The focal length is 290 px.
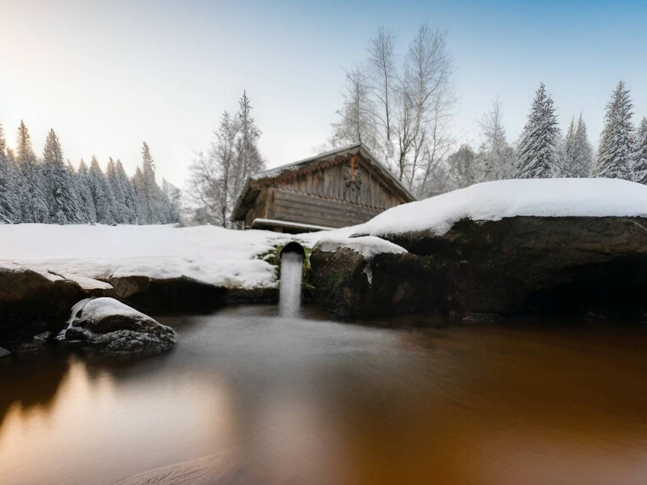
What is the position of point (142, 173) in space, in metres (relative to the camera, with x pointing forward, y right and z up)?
(44.36, -27.45, 10.45)

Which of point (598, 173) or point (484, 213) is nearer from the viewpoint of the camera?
point (484, 213)

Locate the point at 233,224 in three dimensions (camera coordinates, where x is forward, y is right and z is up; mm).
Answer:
(28733, -8865, 1732)

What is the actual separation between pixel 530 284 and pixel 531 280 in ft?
0.40

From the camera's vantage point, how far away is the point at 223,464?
1.70m

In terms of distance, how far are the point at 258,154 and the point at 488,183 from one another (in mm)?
24227

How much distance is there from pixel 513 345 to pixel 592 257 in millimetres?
2199

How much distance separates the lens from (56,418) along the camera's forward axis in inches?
91.2

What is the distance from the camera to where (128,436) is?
2.05m

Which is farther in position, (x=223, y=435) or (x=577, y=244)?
(x=577, y=244)

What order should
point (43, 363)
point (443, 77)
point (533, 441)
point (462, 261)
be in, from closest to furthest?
point (533, 441) → point (43, 363) → point (462, 261) → point (443, 77)

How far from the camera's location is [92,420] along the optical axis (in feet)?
7.51

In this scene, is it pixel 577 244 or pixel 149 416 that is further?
pixel 577 244

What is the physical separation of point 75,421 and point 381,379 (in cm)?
264

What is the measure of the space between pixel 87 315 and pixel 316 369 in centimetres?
331

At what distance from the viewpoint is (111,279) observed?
591cm

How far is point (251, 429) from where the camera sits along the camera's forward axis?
2.09m

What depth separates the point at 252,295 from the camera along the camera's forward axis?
741 cm

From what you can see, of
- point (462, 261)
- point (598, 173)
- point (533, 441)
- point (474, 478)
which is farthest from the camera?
point (598, 173)

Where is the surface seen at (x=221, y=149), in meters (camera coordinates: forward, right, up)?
(25.42, -8.86, 8.07)

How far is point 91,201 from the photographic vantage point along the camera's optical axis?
31407 mm

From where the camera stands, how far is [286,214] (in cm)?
1277

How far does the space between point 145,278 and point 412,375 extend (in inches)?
218
